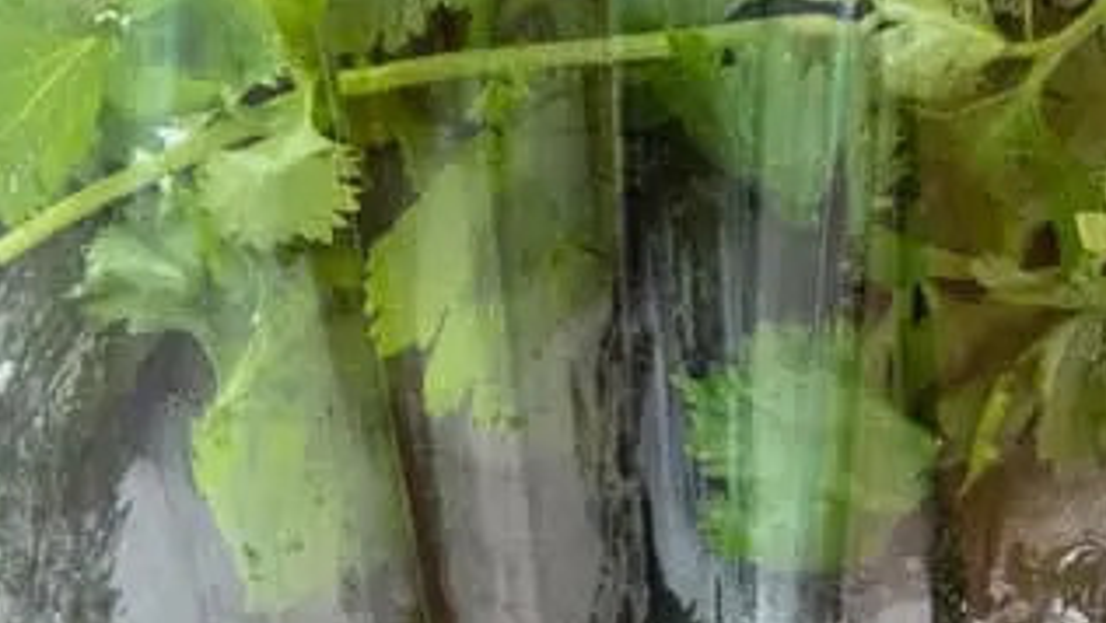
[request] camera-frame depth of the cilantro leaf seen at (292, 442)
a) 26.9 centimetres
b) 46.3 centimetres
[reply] b
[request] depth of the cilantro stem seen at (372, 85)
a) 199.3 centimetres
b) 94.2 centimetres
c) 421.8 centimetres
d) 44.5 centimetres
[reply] d
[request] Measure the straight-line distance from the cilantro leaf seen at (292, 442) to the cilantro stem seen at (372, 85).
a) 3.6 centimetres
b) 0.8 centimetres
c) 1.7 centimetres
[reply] a
